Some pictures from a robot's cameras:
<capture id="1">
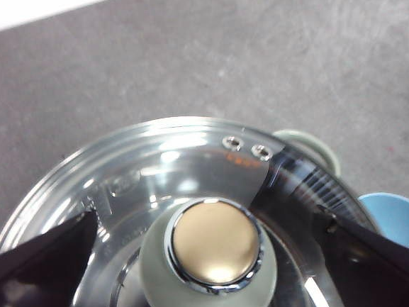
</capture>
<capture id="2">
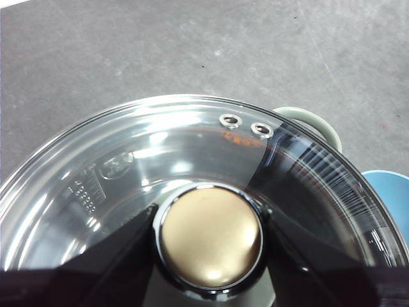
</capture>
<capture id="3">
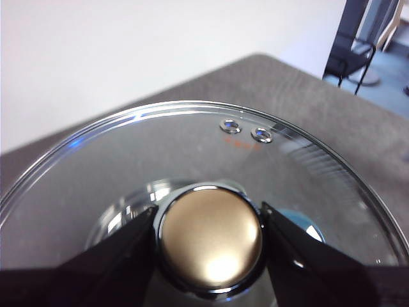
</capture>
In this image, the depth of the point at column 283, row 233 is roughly ten centimetres.
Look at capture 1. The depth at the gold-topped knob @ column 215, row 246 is fifteen centimetres.
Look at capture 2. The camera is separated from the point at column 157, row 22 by forty-eight centimetres.
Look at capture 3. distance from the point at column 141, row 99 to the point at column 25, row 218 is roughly seventy-seven centimetres
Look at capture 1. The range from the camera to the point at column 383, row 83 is fifty-two centimetres.
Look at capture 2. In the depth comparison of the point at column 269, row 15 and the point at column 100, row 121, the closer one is the point at column 100, row 121.
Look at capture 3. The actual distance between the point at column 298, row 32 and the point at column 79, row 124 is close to one hundred centimetres.
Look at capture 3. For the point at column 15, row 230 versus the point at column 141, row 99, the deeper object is the point at column 141, row 99.
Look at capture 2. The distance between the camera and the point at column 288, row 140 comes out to twenty centimetres.
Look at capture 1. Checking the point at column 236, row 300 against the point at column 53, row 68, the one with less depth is the point at column 236, row 300.
